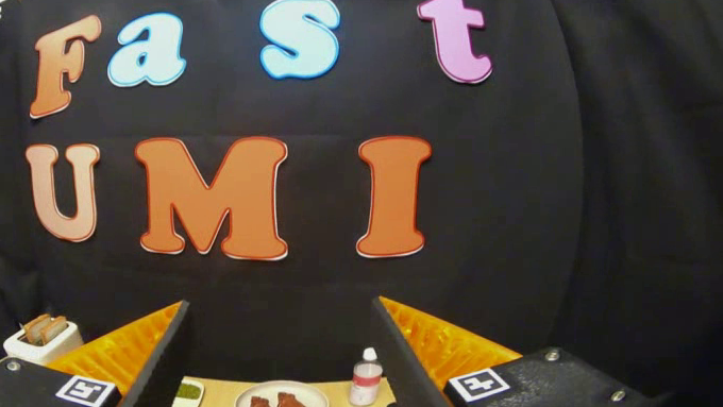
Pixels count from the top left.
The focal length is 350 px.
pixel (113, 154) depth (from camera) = 0.640 meters
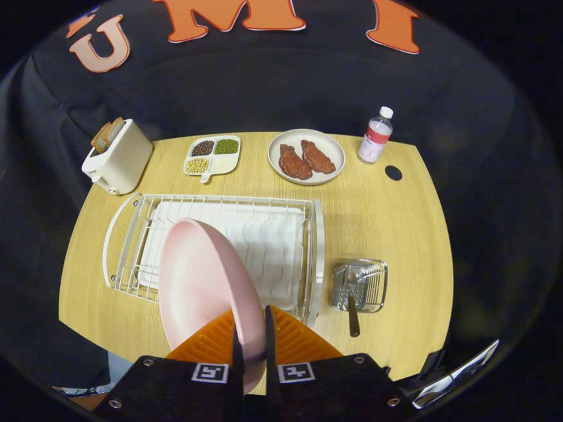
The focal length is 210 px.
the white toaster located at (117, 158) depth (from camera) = 0.390 meters
